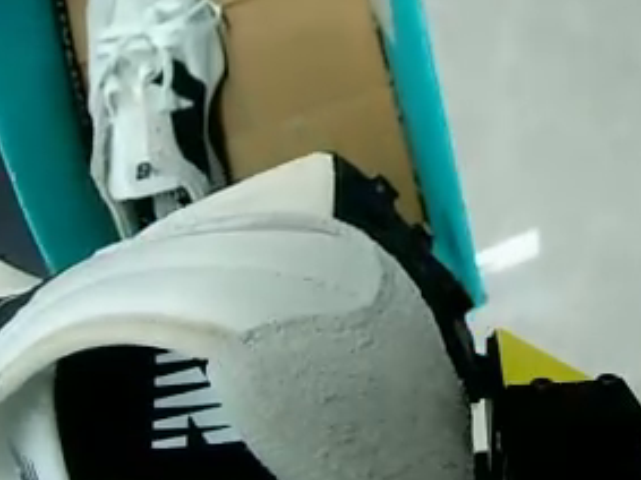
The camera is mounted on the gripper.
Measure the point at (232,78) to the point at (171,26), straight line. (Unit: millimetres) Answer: Roughly 103 mm
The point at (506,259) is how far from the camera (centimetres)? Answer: Roughly 138 cm
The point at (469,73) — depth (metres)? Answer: Roughly 1.15 m
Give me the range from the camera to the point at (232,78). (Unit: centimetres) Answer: Roughly 40 cm
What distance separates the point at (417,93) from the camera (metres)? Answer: Roughly 0.30 m
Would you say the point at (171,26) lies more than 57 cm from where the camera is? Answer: No
